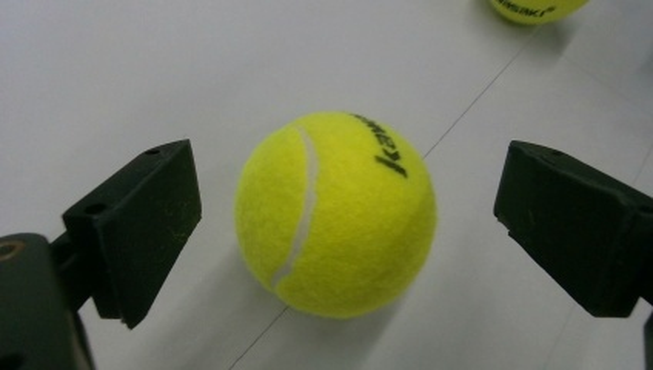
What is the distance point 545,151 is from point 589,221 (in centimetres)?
2.4

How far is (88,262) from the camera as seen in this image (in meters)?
0.062

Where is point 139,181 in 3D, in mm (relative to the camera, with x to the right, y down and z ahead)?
(-40, -1, 71)

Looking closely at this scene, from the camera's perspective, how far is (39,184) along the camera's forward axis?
0.448 ft

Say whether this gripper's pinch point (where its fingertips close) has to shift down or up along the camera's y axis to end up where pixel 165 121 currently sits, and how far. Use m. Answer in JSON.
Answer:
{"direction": "up", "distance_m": 0.025}

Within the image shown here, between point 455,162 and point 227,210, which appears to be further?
point 455,162

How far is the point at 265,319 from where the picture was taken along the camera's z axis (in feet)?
0.414

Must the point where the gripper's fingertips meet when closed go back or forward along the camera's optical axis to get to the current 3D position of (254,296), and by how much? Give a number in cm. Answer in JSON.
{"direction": "forward", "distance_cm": 2.2}

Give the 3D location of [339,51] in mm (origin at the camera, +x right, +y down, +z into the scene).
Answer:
(7, -76, 189)

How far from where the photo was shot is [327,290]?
0.287 ft

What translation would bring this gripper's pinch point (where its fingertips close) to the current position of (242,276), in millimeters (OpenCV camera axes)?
(-38, 41, 24)

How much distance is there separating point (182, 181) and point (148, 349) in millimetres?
71

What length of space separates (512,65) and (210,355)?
224mm

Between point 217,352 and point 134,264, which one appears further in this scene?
point 217,352

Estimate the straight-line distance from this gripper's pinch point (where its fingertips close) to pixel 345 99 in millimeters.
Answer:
79

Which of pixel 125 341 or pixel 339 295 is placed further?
pixel 125 341

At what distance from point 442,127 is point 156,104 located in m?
0.144

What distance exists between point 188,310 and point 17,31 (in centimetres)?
16.7

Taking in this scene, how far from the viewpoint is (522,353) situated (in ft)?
0.443

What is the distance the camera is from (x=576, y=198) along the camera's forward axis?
0.070 m

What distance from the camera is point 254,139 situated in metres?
0.158

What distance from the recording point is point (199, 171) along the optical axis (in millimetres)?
147

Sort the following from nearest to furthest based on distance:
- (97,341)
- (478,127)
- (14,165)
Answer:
(97,341) → (14,165) → (478,127)

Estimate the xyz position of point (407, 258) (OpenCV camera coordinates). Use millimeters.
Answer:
(22, 20, 90)

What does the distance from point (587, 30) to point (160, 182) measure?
291mm

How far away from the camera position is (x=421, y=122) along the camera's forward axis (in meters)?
0.176

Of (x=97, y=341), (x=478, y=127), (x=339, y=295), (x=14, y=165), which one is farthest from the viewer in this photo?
(x=478, y=127)
